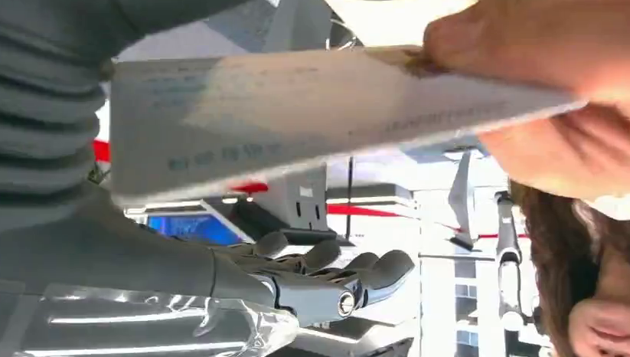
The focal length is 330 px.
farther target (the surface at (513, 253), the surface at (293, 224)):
the surface at (513, 253)
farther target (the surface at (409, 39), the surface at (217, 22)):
the surface at (217, 22)
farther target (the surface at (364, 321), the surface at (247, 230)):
the surface at (364, 321)
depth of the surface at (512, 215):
1.6m
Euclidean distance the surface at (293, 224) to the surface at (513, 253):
1.1m
